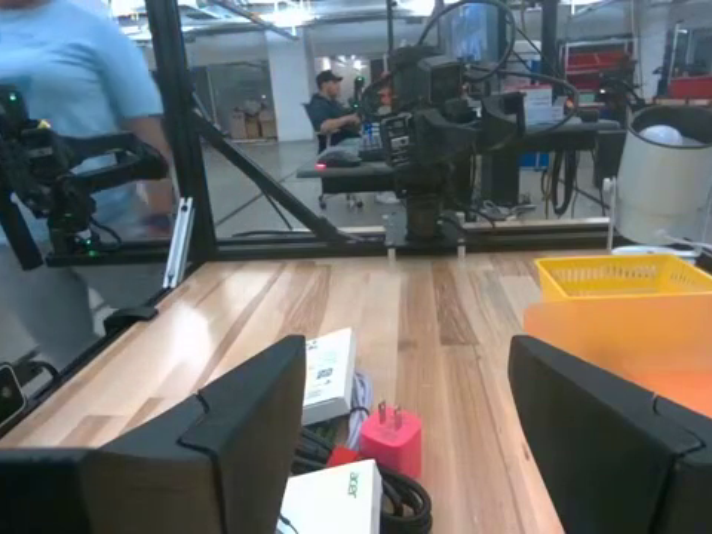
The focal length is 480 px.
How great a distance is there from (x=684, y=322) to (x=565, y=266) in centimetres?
13.5

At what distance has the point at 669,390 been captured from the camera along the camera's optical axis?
387 millimetres

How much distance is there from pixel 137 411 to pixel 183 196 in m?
0.419

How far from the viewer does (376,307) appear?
1.906ft

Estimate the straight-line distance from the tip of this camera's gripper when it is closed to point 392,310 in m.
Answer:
0.467

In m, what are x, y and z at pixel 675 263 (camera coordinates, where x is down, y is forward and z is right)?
(-0.004, 0.507, 0.341)

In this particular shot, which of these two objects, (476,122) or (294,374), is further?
(476,122)

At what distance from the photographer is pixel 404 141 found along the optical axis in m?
0.557

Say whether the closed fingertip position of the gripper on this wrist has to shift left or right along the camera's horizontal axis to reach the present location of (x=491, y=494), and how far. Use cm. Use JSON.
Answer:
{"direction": "right", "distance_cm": 7.4}

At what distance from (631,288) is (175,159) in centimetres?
64.3

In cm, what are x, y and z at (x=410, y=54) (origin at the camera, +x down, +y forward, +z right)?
(-26.3, 59.8, 6.7)

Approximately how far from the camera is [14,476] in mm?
37

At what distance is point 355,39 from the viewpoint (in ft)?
13.356

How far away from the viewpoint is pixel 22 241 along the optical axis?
27.97 inches

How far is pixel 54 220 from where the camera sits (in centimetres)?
79.7

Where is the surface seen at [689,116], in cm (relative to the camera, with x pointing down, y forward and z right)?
(-18.3, 57.7, 40.5)

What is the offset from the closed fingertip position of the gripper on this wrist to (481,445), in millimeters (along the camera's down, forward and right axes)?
(110, 238, 78)

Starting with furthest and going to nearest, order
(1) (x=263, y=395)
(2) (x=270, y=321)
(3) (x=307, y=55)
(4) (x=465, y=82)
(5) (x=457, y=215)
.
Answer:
(3) (x=307, y=55) > (5) (x=457, y=215) > (4) (x=465, y=82) > (2) (x=270, y=321) > (1) (x=263, y=395)

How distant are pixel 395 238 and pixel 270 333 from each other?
11.54 inches

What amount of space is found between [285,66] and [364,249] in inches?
155.37

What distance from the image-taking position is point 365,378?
41.1cm

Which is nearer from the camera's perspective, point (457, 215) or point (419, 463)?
point (419, 463)

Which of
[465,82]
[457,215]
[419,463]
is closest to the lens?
[419,463]

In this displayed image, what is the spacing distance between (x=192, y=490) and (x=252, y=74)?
4.686 metres

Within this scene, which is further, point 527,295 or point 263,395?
point 527,295

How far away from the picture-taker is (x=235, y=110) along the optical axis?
437.1 centimetres

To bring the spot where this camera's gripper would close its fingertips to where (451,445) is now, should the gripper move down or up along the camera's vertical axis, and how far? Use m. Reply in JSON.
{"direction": "down", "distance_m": 0.110}
